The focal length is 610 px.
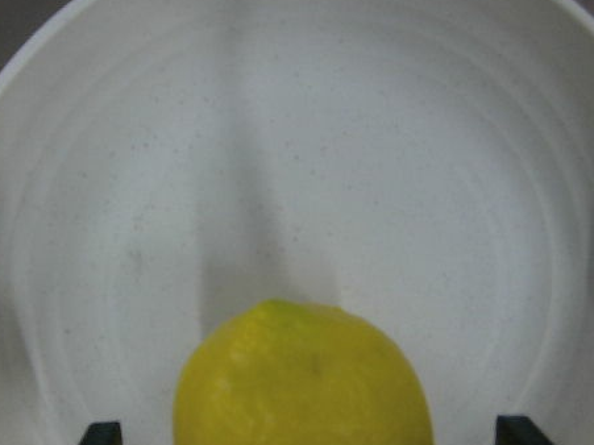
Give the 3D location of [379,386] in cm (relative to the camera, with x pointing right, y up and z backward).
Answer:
(1.7, -3.4, -12.7)

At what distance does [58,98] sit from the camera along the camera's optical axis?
0.477ft

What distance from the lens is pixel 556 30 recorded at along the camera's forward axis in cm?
15.3

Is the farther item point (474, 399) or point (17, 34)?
point (474, 399)

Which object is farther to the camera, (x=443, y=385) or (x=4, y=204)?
(x=443, y=385)

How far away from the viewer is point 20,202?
0.153 meters

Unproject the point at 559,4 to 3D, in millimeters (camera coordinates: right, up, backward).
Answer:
(62, 52, -148)

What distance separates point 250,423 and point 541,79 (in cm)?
11.3

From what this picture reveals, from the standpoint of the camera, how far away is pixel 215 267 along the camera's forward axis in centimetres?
17.1

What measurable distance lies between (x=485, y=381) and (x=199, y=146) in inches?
4.32

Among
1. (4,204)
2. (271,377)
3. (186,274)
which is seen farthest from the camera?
(186,274)

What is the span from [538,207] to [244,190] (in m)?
0.083

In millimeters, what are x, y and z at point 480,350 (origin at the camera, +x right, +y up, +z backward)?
(54, -38, -187)

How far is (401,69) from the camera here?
16.5 centimetres

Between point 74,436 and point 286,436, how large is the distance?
82 mm

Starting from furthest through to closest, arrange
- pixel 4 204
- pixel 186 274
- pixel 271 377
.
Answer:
pixel 186 274, pixel 4 204, pixel 271 377

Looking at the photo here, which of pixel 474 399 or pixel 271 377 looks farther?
pixel 474 399

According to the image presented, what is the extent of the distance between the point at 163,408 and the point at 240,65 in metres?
0.100

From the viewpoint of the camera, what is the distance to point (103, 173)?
0.160 metres

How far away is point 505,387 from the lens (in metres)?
0.188

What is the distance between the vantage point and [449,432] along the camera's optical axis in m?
0.190

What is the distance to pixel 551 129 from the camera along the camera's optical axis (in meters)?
0.169

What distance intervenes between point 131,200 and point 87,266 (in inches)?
0.86
